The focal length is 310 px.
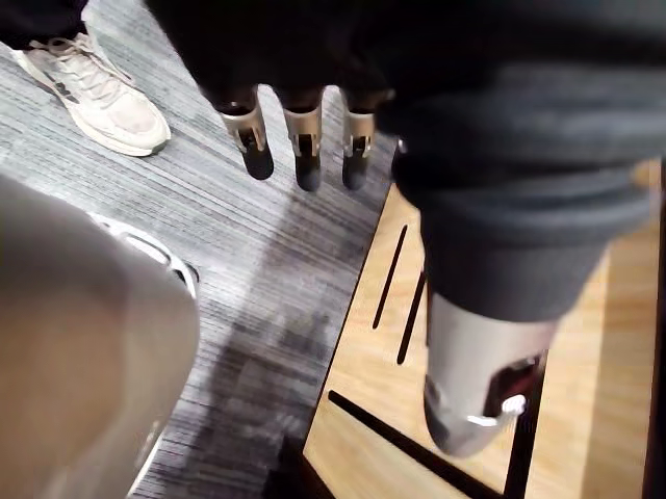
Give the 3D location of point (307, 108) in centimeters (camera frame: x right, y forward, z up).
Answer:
(-1.5, 13.4, 6.4)

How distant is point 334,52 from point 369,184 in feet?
2.304

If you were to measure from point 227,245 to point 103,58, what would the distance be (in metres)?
0.333

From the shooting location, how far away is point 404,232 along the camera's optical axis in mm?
564

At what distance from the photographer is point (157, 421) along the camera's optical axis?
0.474 feet

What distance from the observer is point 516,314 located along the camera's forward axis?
0.067 m

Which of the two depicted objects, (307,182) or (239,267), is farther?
(239,267)

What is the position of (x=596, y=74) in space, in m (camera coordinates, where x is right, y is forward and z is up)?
(0.034, 0.042, 0.025)

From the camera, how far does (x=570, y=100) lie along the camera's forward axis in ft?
0.143

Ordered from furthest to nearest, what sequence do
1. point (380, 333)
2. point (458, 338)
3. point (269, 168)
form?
point (380, 333) → point (269, 168) → point (458, 338)

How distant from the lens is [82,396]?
96 millimetres

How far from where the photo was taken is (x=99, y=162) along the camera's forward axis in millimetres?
523

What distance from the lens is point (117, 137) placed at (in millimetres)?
499

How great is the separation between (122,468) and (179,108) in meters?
0.626

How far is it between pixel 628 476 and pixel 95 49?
0.728 metres

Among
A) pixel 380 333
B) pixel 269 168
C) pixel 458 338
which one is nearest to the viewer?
pixel 458 338

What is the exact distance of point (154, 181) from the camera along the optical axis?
55.5 cm

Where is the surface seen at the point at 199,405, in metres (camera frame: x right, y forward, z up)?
(-0.247, 0.548, -0.255)

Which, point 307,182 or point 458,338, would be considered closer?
point 458,338

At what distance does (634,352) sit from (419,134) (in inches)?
8.67

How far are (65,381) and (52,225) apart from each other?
48 mm

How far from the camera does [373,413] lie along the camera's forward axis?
0.415 metres

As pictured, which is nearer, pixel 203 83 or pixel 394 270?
pixel 203 83
